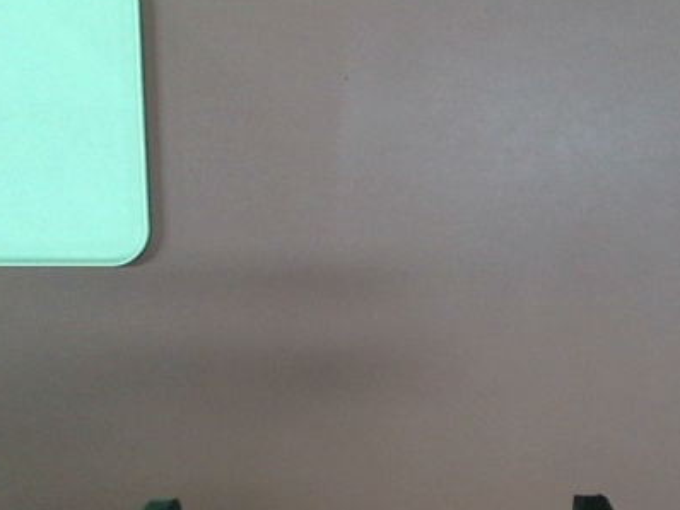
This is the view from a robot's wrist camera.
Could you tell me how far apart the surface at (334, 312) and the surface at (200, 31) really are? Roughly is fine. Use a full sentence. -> The actual distance between the surface at (334, 312) and the surface at (200, 31) is close to 11 inches.
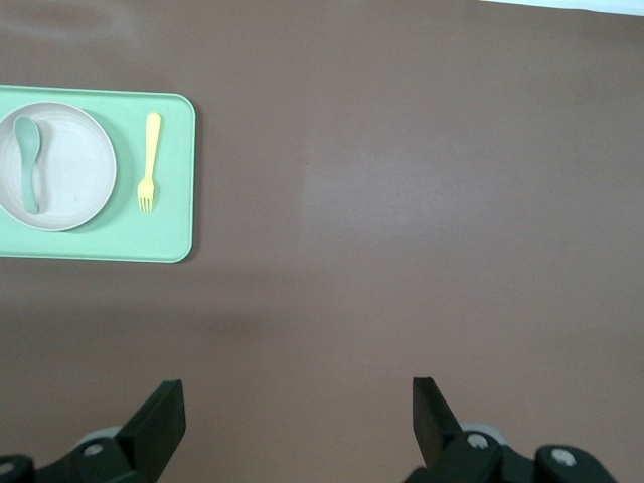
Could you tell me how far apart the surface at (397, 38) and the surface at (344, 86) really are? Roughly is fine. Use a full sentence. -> The actual distance between the surface at (397, 38) and the surface at (344, 86) is close to 4 inches.
